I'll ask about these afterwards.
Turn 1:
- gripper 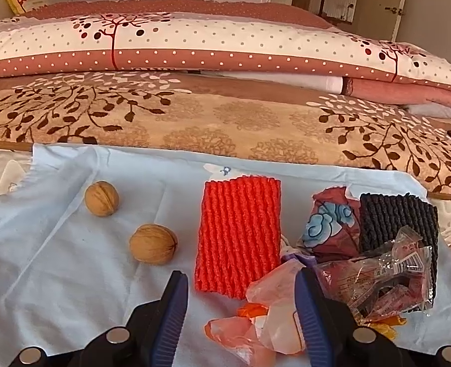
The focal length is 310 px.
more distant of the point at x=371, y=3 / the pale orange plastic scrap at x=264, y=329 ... The point at x=371, y=3
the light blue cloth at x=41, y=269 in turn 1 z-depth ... 22cm
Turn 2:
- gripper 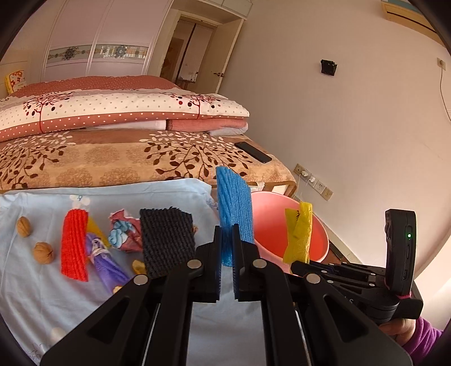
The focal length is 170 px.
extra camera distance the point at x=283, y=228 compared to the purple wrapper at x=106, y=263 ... 29cm
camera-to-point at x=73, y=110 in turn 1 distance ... 45cm
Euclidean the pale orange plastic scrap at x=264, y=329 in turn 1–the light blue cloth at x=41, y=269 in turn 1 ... 19cm
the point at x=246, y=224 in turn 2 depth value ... 14cm
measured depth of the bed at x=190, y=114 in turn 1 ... 48cm
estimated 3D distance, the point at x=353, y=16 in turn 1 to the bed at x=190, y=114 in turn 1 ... 345cm
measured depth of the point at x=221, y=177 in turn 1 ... 34cm
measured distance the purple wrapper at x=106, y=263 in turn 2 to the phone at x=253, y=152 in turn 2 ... 61cm
